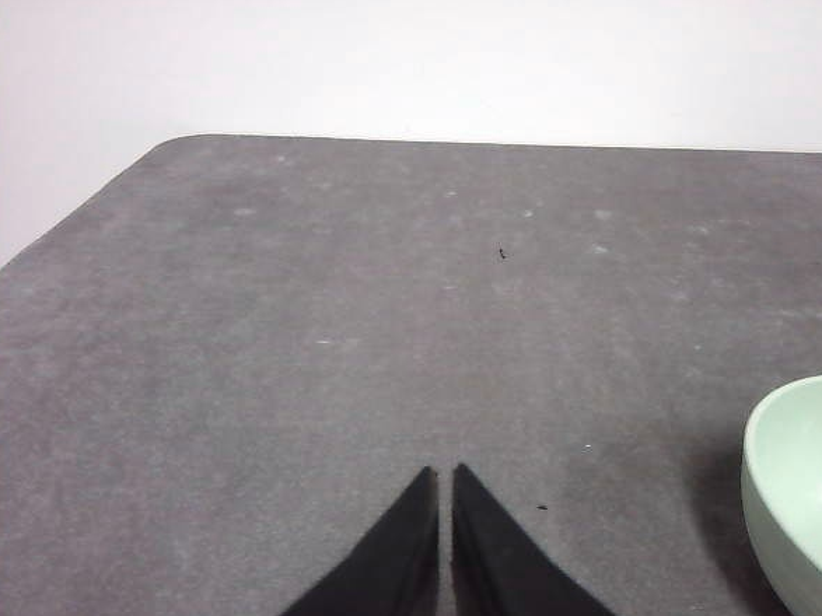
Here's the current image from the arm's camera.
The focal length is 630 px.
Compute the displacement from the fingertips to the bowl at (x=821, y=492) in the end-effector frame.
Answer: 159 mm to the right / 88 mm down / 126 mm forward
